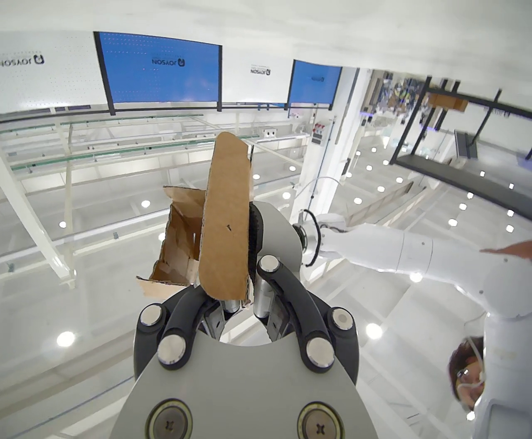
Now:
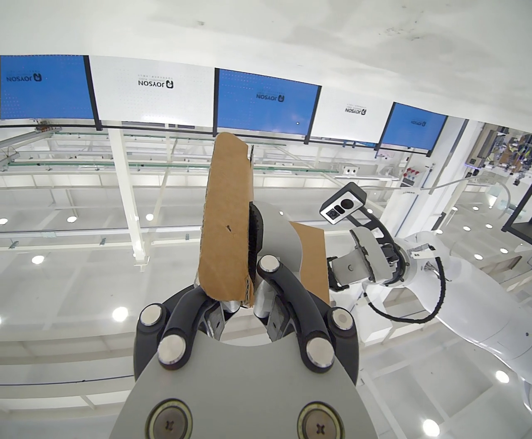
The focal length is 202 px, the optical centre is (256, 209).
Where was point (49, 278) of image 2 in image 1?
out of view
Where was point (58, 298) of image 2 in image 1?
out of view
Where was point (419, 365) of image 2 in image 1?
[356, 286]
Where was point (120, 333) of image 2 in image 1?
[72, 359]
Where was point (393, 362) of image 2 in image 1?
[337, 289]
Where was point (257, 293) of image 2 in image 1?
on the gripper
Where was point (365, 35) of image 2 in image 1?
out of view
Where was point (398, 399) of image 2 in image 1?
hidden
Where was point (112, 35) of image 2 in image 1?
out of view
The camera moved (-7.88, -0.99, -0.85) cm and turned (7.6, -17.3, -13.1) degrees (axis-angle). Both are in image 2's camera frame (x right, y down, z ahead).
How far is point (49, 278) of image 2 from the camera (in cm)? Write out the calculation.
In image 1: out of view, so can't triangulate
Depth by eye ≈ 327.5 cm
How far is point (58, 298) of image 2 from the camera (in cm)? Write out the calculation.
In image 1: out of view, so can't triangulate
Depth by eye ≈ 311.7 cm
